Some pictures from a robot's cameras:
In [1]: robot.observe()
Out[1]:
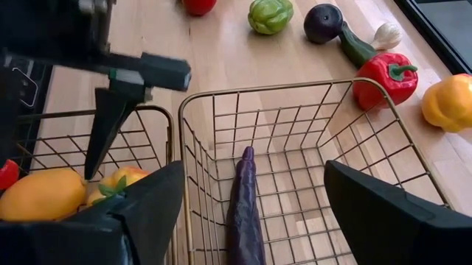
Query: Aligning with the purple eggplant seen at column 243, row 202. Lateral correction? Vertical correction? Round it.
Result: Aiming the tool tip at the purple eggplant seen at column 243, row 202 without moving forward requires 0.00 meters to the left and 0.12 meters down.
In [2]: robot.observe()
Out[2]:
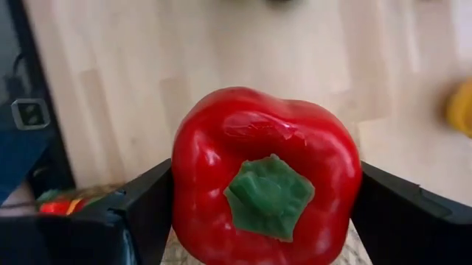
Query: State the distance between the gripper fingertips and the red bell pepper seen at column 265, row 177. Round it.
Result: The Euclidean distance from the gripper fingertips to the red bell pepper seen at column 265, row 177 is 0.03 meters.
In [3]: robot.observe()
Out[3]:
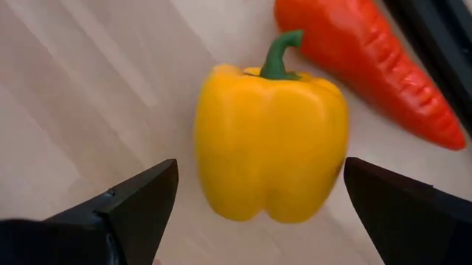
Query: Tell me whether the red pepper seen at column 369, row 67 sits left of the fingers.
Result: no
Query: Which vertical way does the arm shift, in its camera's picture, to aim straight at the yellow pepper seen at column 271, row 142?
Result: From the wrist cam's viewpoint, getting the tool on the yellow pepper seen at column 271, row 142 means going up.
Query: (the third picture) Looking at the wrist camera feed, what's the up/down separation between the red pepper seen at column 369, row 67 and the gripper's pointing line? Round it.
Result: In gripper coordinates, the vertical delta from the gripper's pointing axis to the red pepper seen at column 369, row 67 is 0.05 meters up.
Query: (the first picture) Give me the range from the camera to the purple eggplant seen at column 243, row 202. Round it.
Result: The range from the camera to the purple eggplant seen at column 243, row 202 is 0.27 meters.
